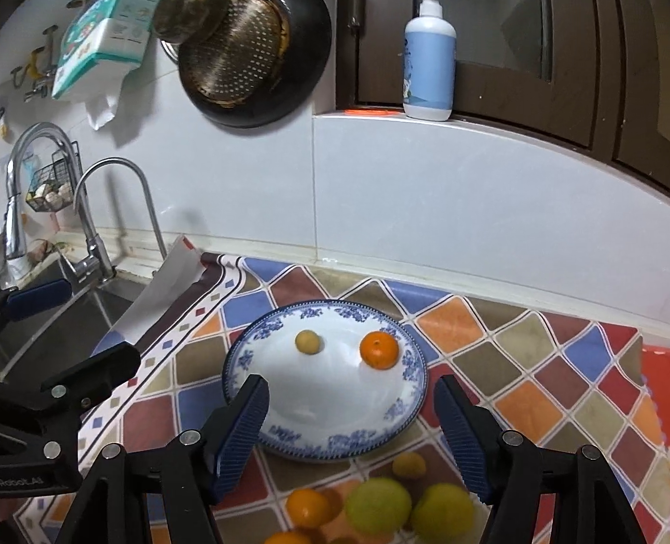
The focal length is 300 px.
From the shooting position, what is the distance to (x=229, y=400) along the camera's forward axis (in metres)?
0.26

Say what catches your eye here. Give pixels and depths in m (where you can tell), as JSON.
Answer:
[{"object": "small yellow fruit", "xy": [307, 341], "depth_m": 0.321}, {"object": "tap", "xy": [148, 196], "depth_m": 0.354}, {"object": "dark pan", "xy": [256, 45]}, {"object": "pump bottle", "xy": [429, 55], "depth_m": 0.250}, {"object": "plate", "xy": [325, 429], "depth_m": 0.243}, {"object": "chequered cloth", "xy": [539, 390], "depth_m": 0.263}]

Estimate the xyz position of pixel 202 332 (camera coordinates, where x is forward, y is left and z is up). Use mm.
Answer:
(363, 180, -78)

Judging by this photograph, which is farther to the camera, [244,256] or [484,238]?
[244,256]

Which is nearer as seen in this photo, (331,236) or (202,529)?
(202,529)

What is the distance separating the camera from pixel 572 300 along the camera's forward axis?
1.044ft

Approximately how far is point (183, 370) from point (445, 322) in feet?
1.09

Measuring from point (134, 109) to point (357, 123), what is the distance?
42.4 centimetres

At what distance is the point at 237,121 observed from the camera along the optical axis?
33.7 centimetres

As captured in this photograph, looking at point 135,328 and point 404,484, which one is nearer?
point 404,484

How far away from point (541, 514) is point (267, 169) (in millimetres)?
508

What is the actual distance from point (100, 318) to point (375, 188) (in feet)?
1.73

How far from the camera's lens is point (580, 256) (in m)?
0.29

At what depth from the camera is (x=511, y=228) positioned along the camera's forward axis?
313 mm

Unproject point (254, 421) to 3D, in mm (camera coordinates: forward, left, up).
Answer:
(92, 29, -52)

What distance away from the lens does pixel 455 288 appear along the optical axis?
36.3 centimetres

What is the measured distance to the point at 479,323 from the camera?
345 mm

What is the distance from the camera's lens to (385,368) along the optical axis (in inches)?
12.04
